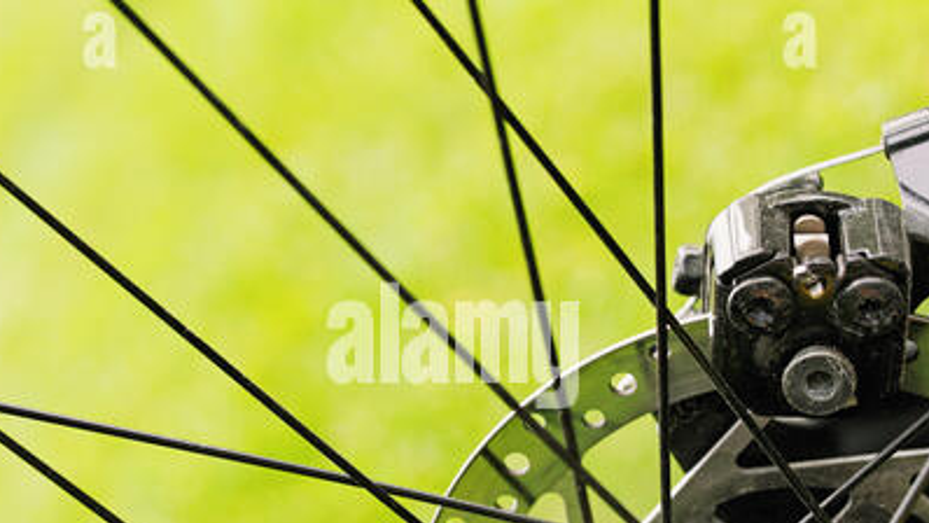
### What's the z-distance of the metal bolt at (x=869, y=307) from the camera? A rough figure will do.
Approximately 62 cm.

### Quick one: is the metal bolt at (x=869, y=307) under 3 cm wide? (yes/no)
Yes

